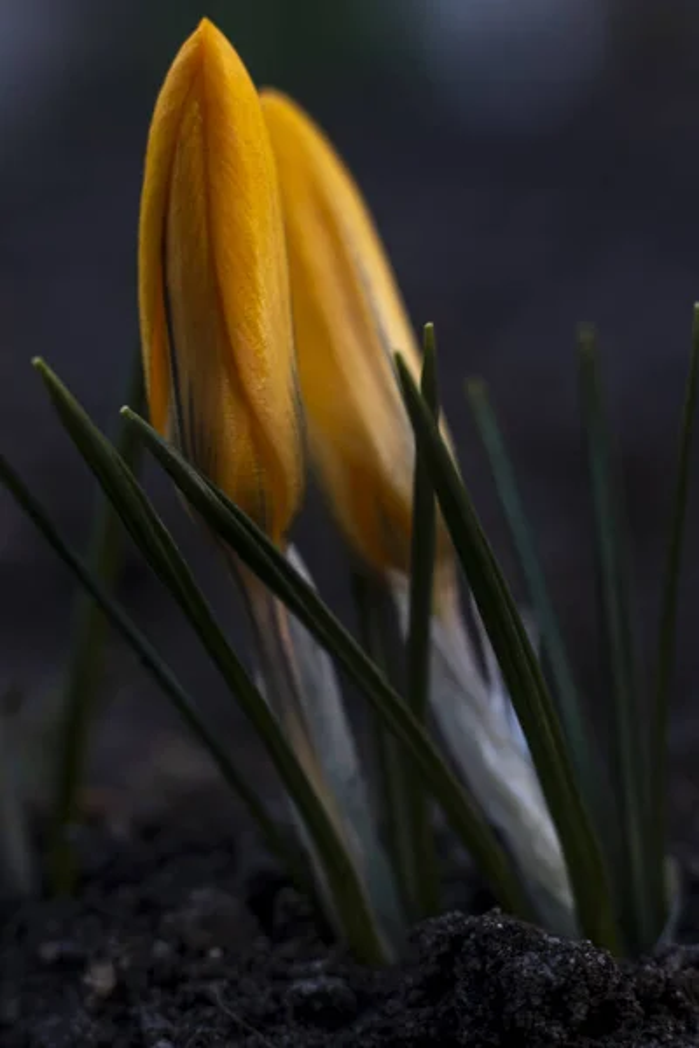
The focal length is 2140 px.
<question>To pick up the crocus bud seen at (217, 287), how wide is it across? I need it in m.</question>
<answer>Close to 0.009 m.</answer>
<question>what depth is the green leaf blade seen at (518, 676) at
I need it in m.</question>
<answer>It's about 0.132 m away.</answer>
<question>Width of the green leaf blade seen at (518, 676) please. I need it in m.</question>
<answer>Just about 0.002 m.</answer>
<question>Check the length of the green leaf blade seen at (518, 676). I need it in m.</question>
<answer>Roughly 0.039 m.</answer>
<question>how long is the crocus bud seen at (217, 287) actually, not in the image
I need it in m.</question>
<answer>Somewhere around 0.033 m.</answer>
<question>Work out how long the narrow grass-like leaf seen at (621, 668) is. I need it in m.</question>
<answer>0.044 m, roughly.</answer>
